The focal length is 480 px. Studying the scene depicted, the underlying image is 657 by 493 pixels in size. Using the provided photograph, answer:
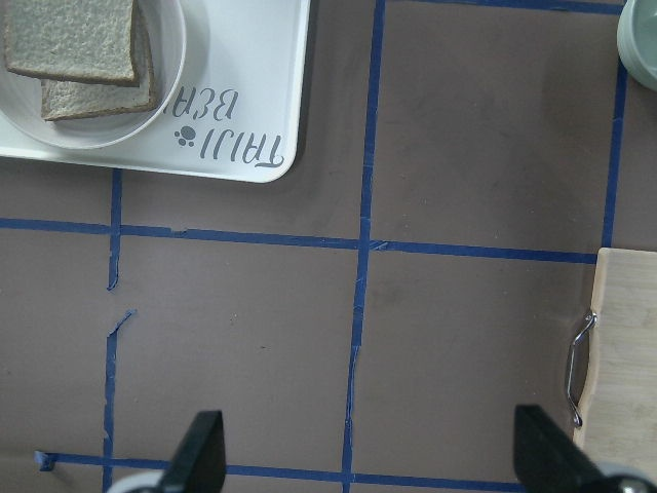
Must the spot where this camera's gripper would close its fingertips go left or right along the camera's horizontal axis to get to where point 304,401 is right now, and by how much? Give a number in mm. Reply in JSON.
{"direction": "left", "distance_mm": 38}

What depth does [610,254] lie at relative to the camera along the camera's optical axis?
0.454 metres

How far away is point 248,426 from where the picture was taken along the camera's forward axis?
480 millimetres

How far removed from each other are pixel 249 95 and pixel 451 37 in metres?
0.198

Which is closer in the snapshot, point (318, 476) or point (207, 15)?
point (207, 15)

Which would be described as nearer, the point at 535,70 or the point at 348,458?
the point at 535,70

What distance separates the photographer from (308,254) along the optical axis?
46.7 cm

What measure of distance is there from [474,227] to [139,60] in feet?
1.140

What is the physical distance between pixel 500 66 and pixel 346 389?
347 mm

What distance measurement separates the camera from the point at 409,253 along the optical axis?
0.467m

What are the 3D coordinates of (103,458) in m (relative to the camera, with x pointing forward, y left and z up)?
(0.482, 0.230, -0.215)

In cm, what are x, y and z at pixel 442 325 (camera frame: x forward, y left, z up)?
(47.1, -11.1, -7.7)

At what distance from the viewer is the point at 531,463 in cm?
13.3

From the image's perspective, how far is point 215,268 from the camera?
0.467 m

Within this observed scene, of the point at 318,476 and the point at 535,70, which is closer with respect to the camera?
the point at 535,70

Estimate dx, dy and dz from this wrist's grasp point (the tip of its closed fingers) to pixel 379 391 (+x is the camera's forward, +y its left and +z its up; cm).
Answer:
(31.7, -3.7, -8.7)

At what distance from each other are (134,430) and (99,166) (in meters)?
0.264

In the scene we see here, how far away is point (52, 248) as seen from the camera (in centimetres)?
46.5

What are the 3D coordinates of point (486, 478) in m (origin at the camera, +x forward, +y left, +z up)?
(0.482, -0.157, -0.234)

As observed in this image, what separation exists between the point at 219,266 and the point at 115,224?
108 millimetres

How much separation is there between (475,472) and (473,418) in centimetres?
5.7

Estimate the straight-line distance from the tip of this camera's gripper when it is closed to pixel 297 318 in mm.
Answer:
315

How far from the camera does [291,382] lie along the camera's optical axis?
1.563 feet

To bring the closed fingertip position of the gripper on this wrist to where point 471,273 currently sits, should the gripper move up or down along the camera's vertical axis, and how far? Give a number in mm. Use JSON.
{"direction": "up", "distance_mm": 31}

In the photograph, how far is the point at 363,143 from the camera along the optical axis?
1.506ft
